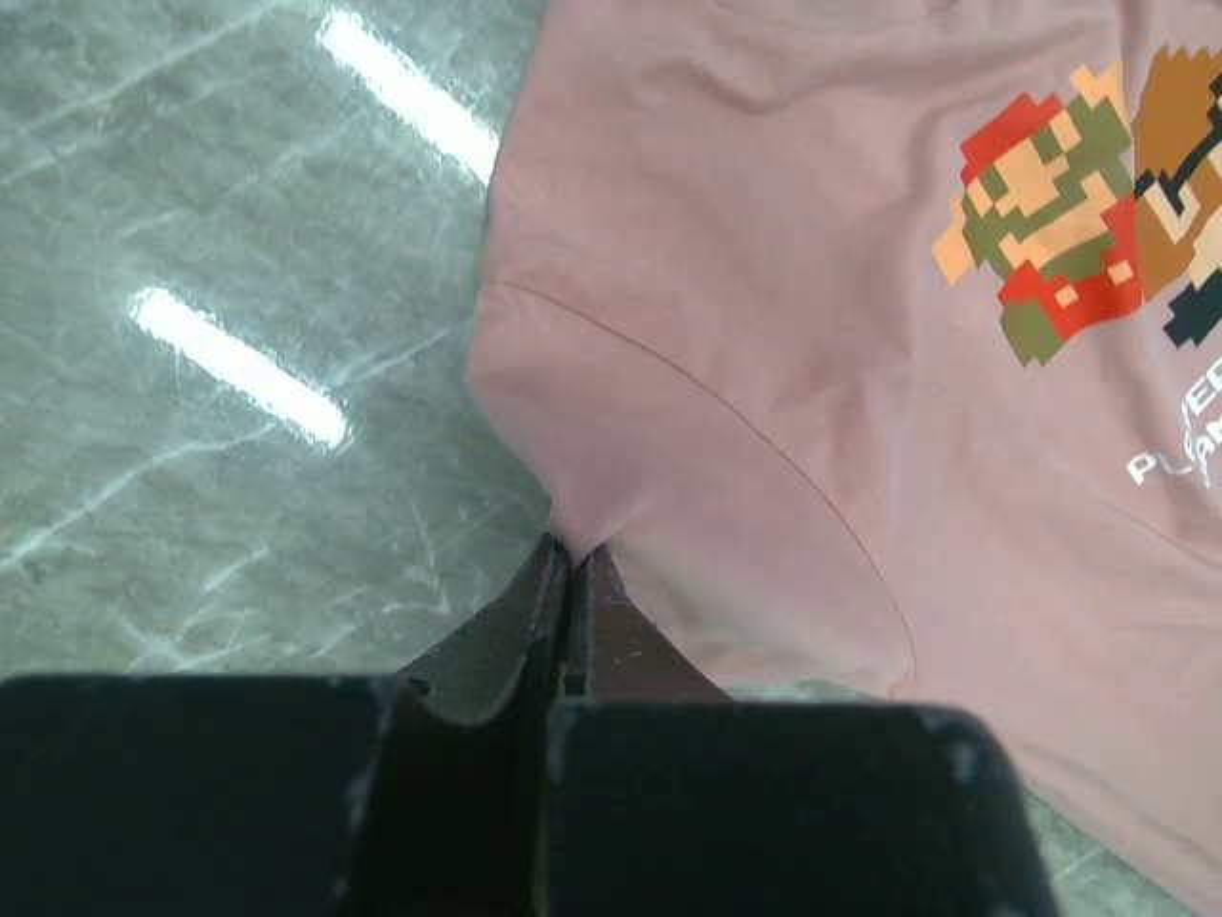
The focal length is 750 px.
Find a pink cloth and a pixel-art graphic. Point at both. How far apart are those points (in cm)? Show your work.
Pink cloth: at (850, 297), depth ≈ 27.6 cm
Pixel-art graphic: at (1045, 211), depth ≈ 28.5 cm
Gap in the image plane ≈ 8.6 cm
Depth gap = 28.5 - 27.6 = 0.9 cm
Total distance = √(gap in the image plane² + depth gap²) = √(8.6² + 0.9²) = 8.6 cm
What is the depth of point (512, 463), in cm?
27.1
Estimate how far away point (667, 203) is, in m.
0.257
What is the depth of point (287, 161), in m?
0.229
